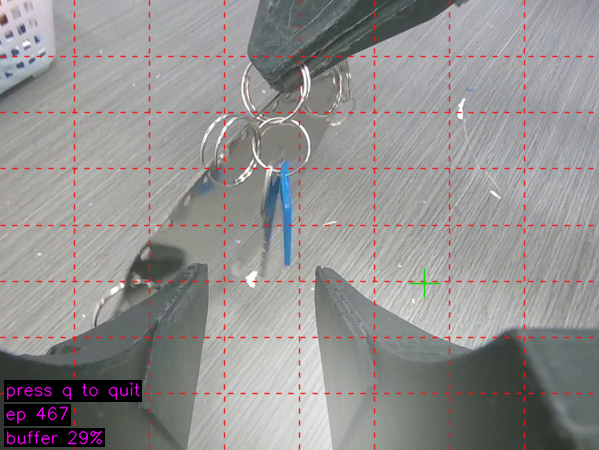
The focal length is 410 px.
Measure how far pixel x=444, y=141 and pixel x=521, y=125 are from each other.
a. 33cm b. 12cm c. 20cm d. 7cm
d

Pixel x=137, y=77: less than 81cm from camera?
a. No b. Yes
b

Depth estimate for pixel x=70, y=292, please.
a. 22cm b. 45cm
a

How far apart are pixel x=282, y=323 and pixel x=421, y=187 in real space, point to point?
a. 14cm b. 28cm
a

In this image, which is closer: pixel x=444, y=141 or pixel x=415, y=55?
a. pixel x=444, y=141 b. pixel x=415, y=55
a

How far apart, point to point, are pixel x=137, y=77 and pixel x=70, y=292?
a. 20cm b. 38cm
a

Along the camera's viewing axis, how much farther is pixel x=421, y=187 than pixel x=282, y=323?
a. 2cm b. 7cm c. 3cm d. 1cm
b

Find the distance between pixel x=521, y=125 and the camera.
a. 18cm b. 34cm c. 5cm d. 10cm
b

